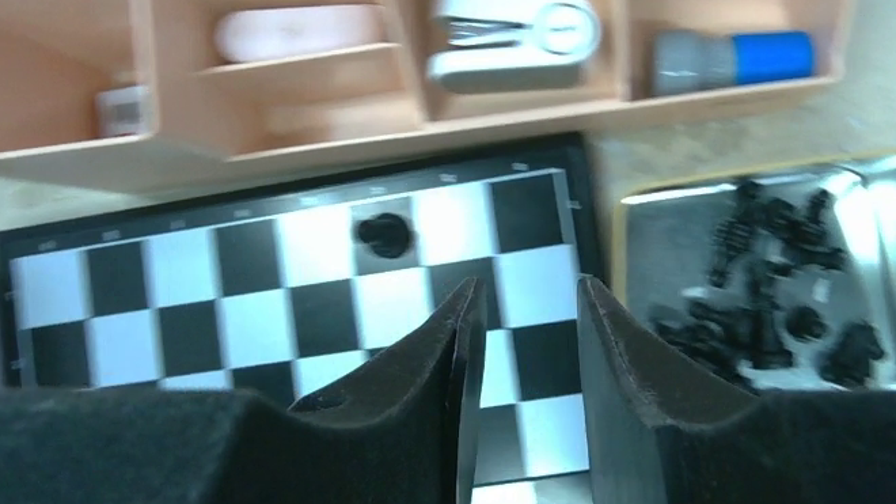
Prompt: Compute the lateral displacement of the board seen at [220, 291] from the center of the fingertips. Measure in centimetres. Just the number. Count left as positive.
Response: +13.9

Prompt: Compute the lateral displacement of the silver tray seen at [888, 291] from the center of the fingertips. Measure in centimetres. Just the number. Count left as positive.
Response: -15.2

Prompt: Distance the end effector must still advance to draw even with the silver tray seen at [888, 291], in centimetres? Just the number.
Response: 5.4

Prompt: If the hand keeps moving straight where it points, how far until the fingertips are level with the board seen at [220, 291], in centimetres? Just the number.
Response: 6.0

